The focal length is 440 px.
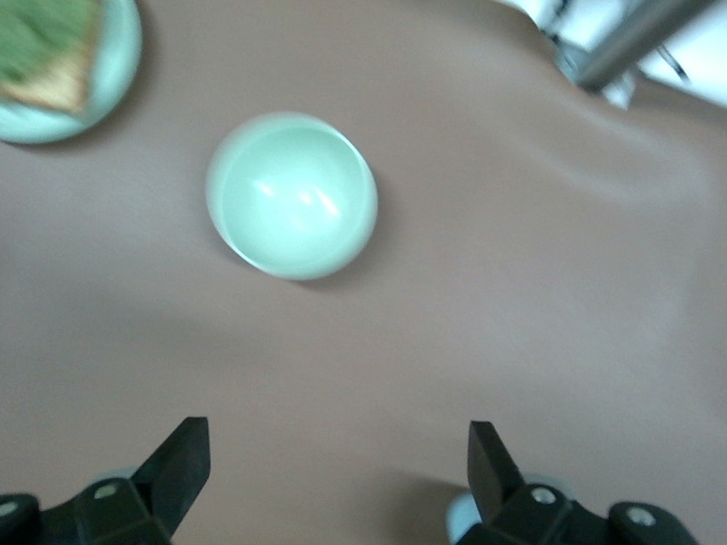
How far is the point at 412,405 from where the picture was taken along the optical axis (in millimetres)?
423

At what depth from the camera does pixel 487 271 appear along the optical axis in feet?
1.419

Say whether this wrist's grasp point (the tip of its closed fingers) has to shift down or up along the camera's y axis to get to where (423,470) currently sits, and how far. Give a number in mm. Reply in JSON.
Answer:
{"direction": "down", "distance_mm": 123}

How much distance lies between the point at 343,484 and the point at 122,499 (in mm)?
348

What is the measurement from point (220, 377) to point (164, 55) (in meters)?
0.317

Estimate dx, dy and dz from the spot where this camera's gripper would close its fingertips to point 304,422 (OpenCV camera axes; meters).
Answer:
(-0.049, 0.076, 0.253)

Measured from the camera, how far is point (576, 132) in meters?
0.443

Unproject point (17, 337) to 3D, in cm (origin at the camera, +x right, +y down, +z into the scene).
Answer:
(-32.6, 5.6, 40.6)

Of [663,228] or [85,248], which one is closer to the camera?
[85,248]

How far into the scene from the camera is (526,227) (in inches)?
17.19

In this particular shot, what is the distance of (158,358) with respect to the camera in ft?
1.354

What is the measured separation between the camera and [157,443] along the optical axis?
0.409 m

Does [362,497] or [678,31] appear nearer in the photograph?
[678,31]

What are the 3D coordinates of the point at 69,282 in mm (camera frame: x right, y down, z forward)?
(-280, 4, 411)

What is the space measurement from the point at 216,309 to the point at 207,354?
0.143ft

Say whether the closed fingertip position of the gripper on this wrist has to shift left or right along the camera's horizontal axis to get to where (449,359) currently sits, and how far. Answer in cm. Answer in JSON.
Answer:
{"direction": "right", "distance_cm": 9.0}

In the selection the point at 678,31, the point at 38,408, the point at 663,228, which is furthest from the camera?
the point at 663,228

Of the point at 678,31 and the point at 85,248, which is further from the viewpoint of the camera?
the point at 85,248

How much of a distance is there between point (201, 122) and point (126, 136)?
0.238 ft

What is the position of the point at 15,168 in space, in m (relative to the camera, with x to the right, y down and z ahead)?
(-0.333, -0.103, 0.413)

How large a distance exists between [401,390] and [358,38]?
0.350 m

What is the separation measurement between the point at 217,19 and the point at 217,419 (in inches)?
15.27

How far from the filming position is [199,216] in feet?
1.380

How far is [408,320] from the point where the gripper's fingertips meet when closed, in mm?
268

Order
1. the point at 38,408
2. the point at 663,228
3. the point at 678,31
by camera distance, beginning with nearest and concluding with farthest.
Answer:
1. the point at 678,31
2. the point at 38,408
3. the point at 663,228

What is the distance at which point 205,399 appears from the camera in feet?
1.356

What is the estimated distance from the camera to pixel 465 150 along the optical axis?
43.6 centimetres
